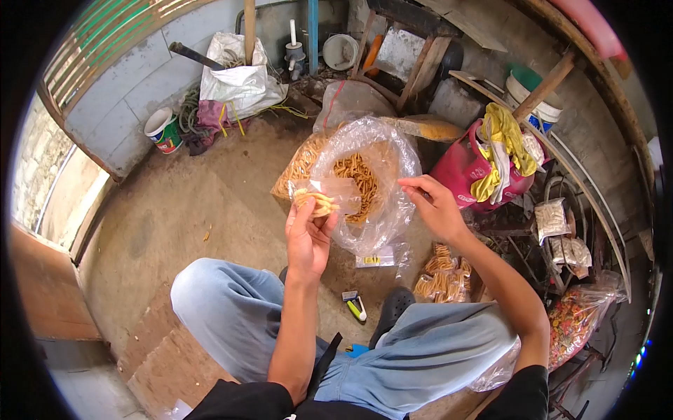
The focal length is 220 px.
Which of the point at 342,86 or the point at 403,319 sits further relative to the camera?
the point at 342,86

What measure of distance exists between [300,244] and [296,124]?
2.630ft

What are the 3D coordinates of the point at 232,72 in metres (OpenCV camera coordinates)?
(-0.428, -0.586, 0.632)

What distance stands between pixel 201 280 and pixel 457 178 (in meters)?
0.747

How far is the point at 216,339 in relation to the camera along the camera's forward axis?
9.30 inches

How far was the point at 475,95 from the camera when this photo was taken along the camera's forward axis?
778 mm

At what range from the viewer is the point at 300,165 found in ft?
2.239

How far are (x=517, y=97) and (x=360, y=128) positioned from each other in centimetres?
69.7

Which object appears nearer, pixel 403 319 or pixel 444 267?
pixel 403 319

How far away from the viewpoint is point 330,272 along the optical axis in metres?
0.738

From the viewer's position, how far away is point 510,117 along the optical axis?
0.453 m

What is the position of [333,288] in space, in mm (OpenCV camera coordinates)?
(-23, 245, 723)

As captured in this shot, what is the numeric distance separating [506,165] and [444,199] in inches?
17.28

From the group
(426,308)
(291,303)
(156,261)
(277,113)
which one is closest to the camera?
(291,303)

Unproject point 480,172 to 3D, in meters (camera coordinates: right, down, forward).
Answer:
(0.415, -0.135, 0.525)

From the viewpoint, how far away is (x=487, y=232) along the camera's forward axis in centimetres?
84.1

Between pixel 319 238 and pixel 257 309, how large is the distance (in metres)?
0.158

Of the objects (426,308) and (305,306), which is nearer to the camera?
(305,306)

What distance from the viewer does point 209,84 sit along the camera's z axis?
27.72 inches

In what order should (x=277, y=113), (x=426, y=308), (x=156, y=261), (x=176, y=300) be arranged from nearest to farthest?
(x=176, y=300), (x=426, y=308), (x=156, y=261), (x=277, y=113)

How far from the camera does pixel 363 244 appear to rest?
2.108 ft

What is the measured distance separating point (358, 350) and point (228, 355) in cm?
51.0

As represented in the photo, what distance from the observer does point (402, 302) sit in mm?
671
